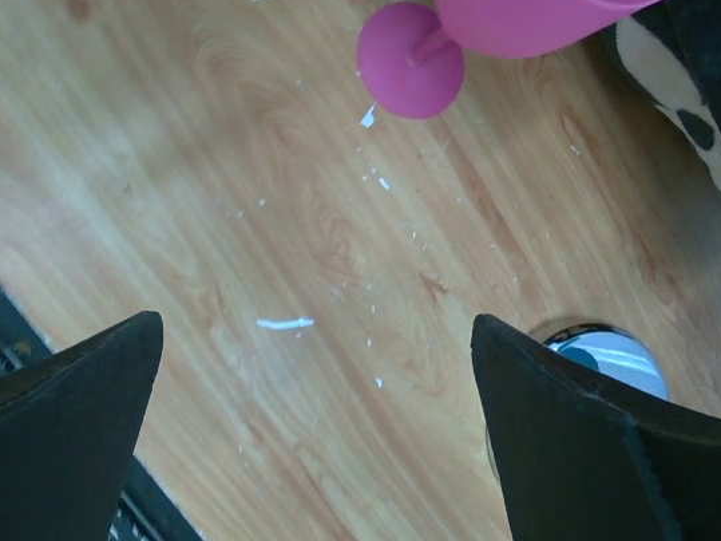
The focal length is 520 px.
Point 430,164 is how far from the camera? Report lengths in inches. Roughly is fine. 13 in
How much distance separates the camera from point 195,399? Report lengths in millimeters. 295 mm
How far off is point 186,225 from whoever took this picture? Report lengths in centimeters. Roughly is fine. 29 cm
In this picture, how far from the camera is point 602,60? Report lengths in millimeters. 388 mm
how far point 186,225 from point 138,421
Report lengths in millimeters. 176 mm
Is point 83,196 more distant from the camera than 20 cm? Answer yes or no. yes
